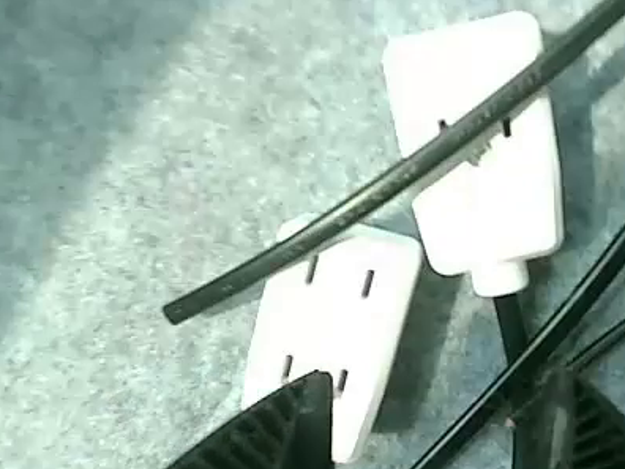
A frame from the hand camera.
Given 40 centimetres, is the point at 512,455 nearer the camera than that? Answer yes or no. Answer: Yes
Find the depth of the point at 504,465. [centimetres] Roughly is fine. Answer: 17
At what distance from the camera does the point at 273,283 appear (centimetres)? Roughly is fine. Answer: 16
